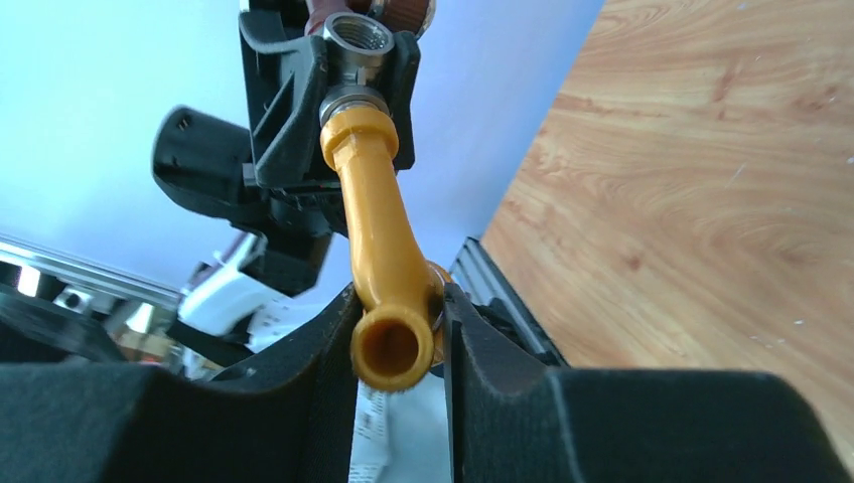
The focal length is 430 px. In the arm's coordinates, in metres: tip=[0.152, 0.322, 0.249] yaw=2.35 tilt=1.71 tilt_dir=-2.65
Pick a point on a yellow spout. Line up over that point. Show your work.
Yellow spout: pixel (399, 284)
Going straight down, the gripper lands: right of the picture
Gap right in the picture ≈ 0.018 m (measured in the arm's xy plane; from this camera angle, the point appears left of the landing spot)
Gap up in the picture ≈ -0.020 m
Picture right, in the arm's axes = (cos(yaw), sin(yaw)) = (cos(2.35), sin(2.35)) = (-0.703, 0.711)
Picture up, in the arm's axes = (-sin(yaw), cos(yaw)) = (-0.711, -0.703)
Move = gap right · picture right + gap up · picture up = 0.018 · (-0.703, 0.711) + (-0.020) · (-0.711, -0.703) = (0.002, 0.027) m
Target = tip + move = (0.152, 0.322) + (0.002, 0.027) = (0.154, 0.349) m
Distance to move = √(0.002² + 0.027²) = 0.027 m
Lined up to begin with (within 0.02 m)? 0.027 ≥ 0.02, so no
